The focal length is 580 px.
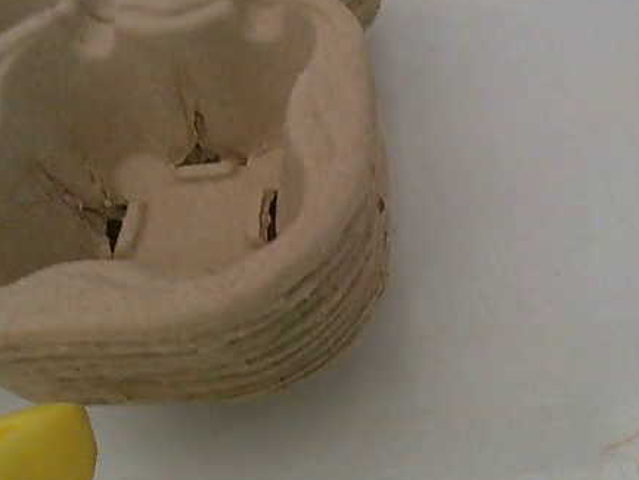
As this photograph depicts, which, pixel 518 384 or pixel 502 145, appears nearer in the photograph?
pixel 518 384

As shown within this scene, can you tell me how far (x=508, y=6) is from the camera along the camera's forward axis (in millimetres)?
253

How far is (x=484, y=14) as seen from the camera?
253mm

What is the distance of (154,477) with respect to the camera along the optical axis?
0.160m

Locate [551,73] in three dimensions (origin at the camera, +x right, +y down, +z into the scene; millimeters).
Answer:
(93, -67, 223)

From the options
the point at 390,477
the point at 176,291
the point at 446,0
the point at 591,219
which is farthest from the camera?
the point at 446,0

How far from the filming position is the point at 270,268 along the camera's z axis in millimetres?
99

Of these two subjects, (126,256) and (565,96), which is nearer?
(126,256)

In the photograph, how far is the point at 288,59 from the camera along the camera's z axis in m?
0.148

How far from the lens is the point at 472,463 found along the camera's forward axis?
0.476 ft

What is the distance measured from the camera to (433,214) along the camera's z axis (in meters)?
0.193

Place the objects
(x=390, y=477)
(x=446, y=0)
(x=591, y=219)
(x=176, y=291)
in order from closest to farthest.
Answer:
1. (x=176, y=291)
2. (x=390, y=477)
3. (x=591, y=219)
4. (x=446, y=0)

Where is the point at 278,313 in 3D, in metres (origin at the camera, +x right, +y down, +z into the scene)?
(-0.007, 0.013, 0.102)

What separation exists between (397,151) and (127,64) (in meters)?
0.098

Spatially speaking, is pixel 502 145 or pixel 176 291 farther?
pixel 502 145

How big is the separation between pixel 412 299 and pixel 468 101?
9.1 centimetres

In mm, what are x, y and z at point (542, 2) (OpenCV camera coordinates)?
(101, -107, 251)

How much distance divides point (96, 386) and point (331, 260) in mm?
51

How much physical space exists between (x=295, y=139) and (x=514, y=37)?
0.545ft

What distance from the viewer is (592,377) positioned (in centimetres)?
15.1

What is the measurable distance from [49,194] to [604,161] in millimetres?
172

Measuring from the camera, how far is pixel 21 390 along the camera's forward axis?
0.118m

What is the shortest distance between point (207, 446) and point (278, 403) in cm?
2.2
